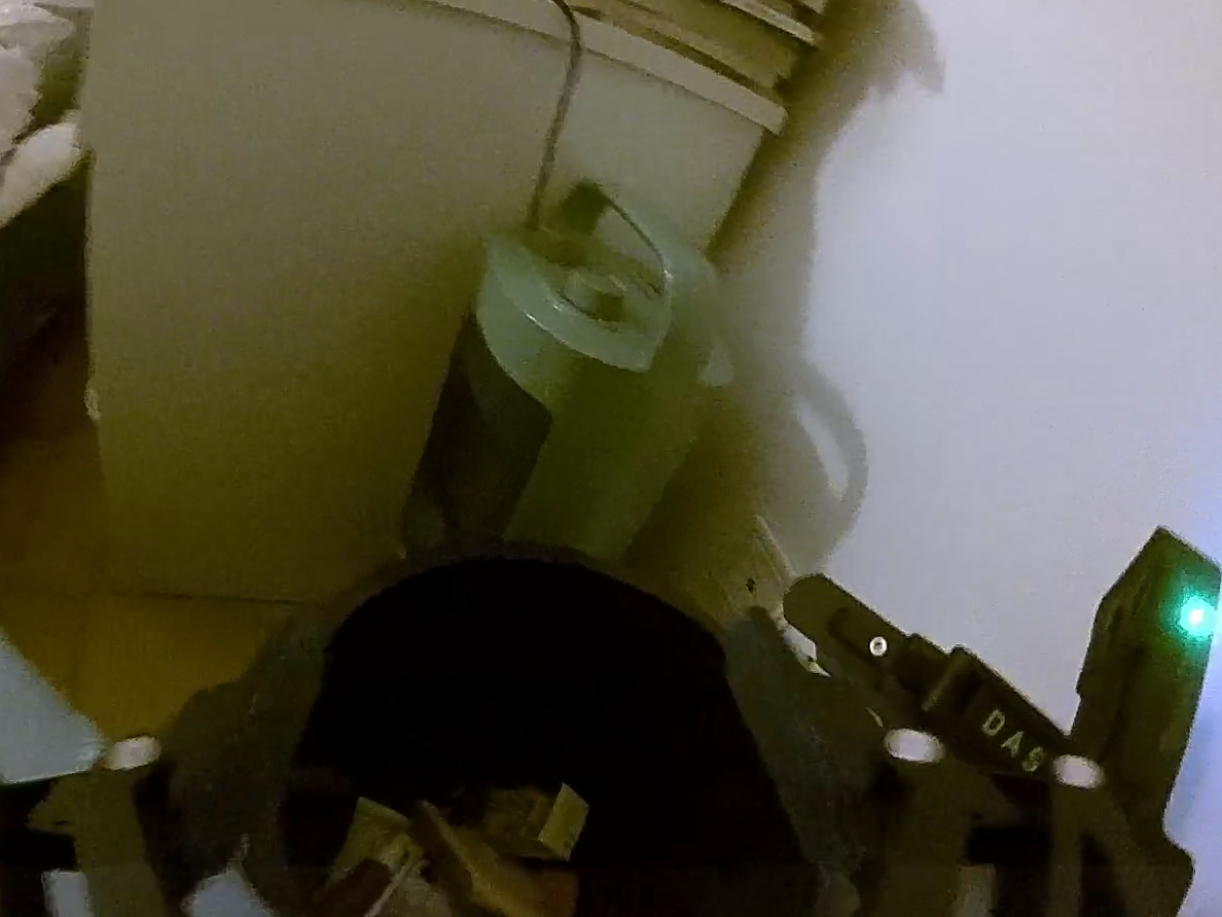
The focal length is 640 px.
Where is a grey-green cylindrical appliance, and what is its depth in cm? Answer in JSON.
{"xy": [585, 362], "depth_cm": 35.0}
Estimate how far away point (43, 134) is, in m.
0.66
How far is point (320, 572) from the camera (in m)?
0.72
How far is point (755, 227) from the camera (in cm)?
51.5
